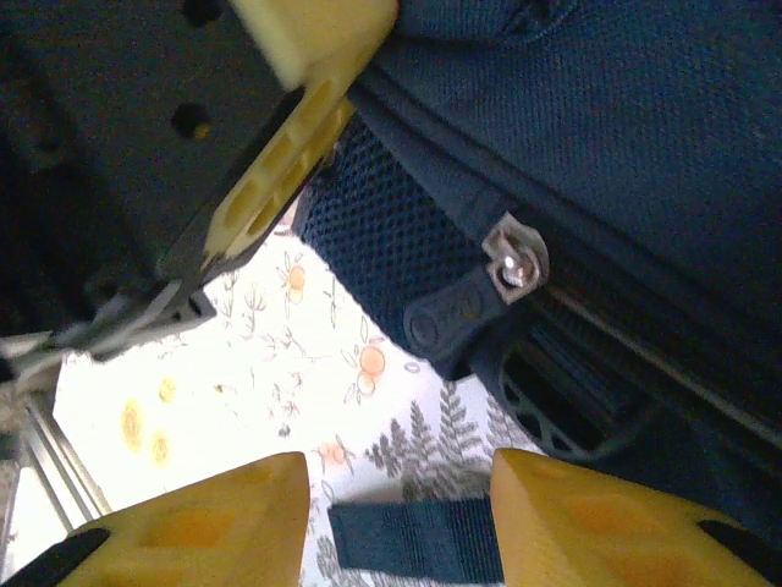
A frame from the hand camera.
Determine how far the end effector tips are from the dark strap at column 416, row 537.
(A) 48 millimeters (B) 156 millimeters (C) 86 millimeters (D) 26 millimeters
(C) 86 millimeters
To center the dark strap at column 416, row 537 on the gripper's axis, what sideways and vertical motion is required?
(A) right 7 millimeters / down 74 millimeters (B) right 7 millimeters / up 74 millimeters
(A) right 7 millimeters / down 74 millimeters
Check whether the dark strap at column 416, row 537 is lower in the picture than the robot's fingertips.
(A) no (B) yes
(B) yes
